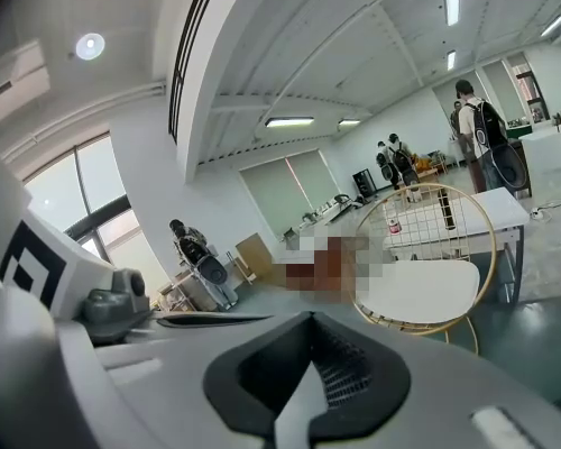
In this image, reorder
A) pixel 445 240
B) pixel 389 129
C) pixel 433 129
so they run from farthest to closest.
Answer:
pixel 389 129 → pixel 433 129 → pixel 445 240

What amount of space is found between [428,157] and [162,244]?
6.46 metres

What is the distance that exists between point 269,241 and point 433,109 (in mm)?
5657

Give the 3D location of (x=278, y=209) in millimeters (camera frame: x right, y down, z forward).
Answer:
(-46, -378, 4252)

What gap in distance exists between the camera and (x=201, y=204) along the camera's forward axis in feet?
10.84

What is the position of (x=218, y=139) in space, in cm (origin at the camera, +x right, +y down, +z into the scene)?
(-113.3, -148.5, 285.3)

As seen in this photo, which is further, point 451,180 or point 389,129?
point 389,129

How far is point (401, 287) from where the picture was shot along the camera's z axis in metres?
0.43

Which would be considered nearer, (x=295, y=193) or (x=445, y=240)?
(x=445, y=240)

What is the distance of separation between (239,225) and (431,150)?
5.46m

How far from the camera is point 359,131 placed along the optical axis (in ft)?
15.87

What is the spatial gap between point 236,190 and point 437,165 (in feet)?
16.45

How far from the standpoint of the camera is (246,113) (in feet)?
8.13

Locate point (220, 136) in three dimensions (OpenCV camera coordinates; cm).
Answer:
(-107.0, -150.7, 277.7)

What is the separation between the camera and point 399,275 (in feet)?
1.58

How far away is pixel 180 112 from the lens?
1897 mm

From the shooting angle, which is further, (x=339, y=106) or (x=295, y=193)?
(x=295, y=193)

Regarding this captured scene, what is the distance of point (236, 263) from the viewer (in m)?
2.85

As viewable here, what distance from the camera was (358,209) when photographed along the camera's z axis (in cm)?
462.0

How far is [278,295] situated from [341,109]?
158.49 inches

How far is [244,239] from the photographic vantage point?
3607mm

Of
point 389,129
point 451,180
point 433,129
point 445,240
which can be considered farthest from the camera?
point 389,129

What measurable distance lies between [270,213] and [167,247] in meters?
2.29
